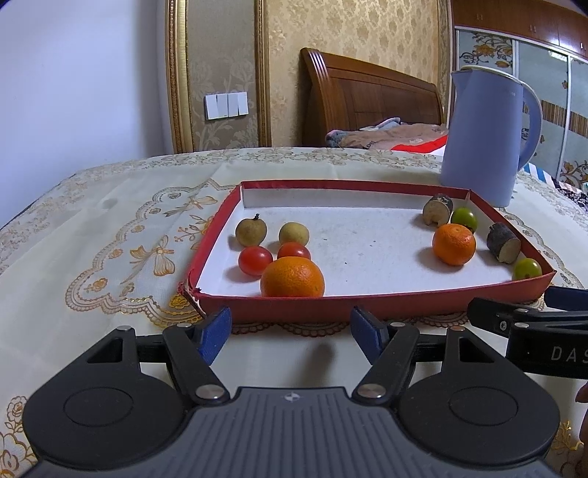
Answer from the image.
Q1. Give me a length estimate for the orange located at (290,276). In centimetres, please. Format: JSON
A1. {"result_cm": 4.1}

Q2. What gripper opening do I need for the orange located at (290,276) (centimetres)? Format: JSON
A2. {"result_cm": 2.6}

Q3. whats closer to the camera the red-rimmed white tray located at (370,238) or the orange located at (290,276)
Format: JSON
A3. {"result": "orange"}

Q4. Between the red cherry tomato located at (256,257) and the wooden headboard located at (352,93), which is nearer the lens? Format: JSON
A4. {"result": "red cherry tomato"}

